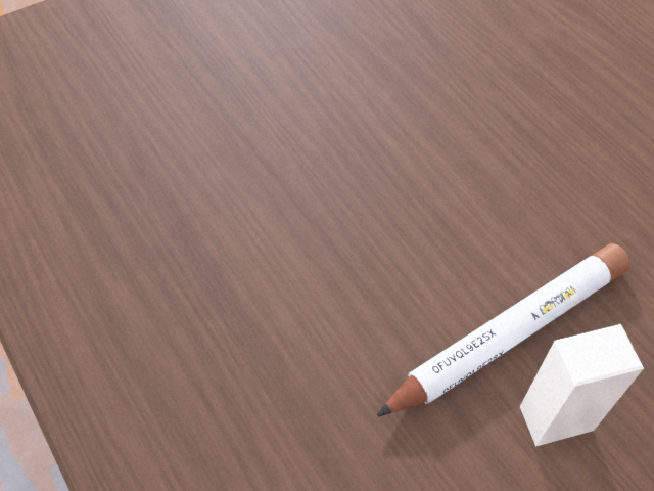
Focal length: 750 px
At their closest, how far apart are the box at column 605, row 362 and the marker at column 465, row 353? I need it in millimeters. 17 mm.
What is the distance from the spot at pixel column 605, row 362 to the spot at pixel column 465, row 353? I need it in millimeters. 56 mm.
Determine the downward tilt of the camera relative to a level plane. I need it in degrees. 56 deg.
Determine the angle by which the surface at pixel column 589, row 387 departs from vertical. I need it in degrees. 1 deg.
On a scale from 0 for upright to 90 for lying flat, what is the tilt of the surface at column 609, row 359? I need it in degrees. 90 deg.
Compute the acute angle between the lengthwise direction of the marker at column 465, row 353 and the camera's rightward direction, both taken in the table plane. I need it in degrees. 33 deg.
